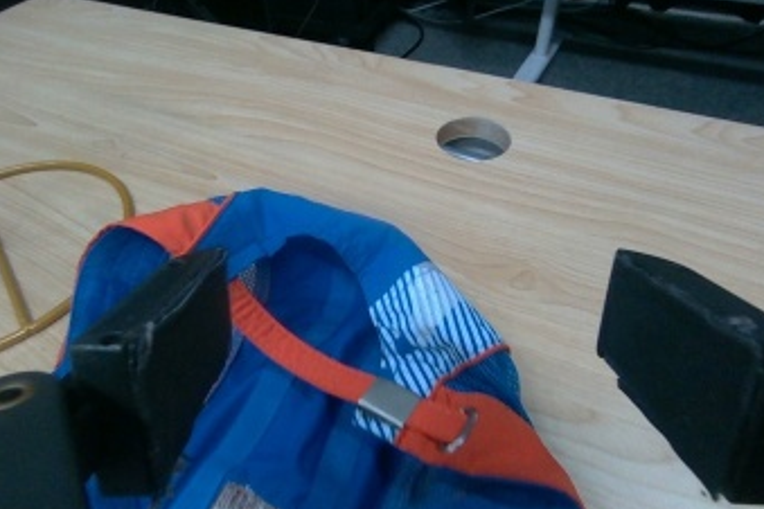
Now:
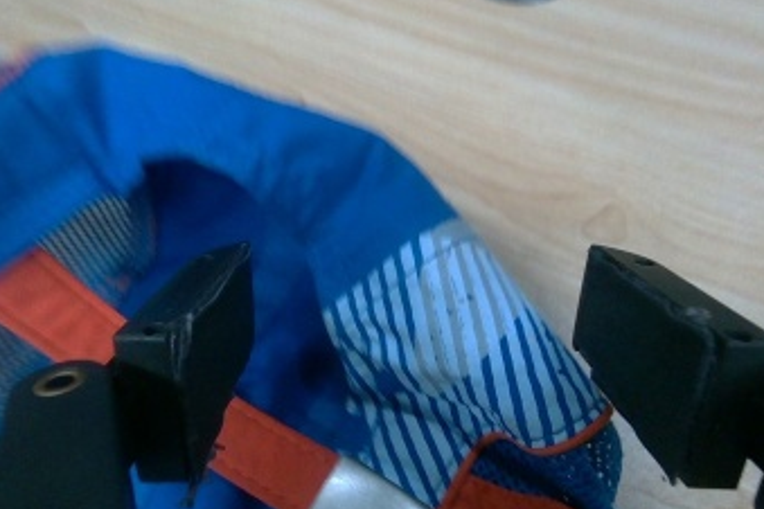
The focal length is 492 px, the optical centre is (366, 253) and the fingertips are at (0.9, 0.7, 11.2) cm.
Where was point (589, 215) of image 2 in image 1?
[513, 275]
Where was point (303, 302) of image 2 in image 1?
[360, 306]
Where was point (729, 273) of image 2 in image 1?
[593, 304]
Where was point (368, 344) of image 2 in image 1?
[391, 322]
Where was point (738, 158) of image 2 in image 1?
[599, 244]
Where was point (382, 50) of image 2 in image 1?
[393, 188]
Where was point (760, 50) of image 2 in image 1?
[615, 186]
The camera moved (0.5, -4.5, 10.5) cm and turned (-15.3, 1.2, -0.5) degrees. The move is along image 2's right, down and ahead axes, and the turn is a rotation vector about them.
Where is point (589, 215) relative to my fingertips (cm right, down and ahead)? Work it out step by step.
In image 1: (513, 275)
Lens distortion: small
With the camera's turn undone = (513, 275) rotated by (15.3, -1.2, 0.5) degrees = (506, 143)
Disparity in x = 506 - 589 = -83 px
Pixels from centre = 506 - 366 = 140 px
Depth = (focal length * move right - pixels from centre * move ahead) / disparity = (492 * 0.5 - 140 * 10.5) / (-83) = (246 - 1470) / (-83) = -1224 / (-83) = 14.7 cm
Right of the camera = (x - centre x) * depth / focal length = (589 - 366) * 14.7 / 492 = 6.7 cm
Down from the camera = (y - centre y) * depth / focal length = (215 - 253) * 14.7 / 492 = -1.1 cm
From the fingertips = (right, down, depth) - fingertips = (6.7, -1.1, 14.7) - (0.9, 0.7, 11.2) = (5.8, -1.8, 3.5) cm
Between the fingers? no
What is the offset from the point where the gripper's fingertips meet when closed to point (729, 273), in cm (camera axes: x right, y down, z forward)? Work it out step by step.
In image 1: (593, 304)
Lens distortion: small
With the camera's turn undone = (593, 304) rotated by (15.3, -1.2, 0.5) degrees = (582, 174)
Disparity in x = 582 - 729 = -147 px
Pixels from centre = 582 - 366 = 216 px
Depth = (focal length * move right - pixels from centre * move ahead) / disparity = (492 * 0.5 - 216 * 10.5) / (-147) = (246 - 2268) / (-147) = -2022 / (-147) = 13.8 cm
Right of the camera = (x - centre x) * depth / focal length = (729 - 366) * 13.8 / 492 = 10.2 cm
Down from the camera = (y - centre y) * depth / focal length = (273 - 253) * 13.8 / 492 = 0.6 cm
From the fingertips = (right, down, depth) - fingertips = (10.2, 0.6, 13.8) - (0.9, 0.7, 11.2) = (9.3, -0.1, 2.6) cm
Between the fingers? no
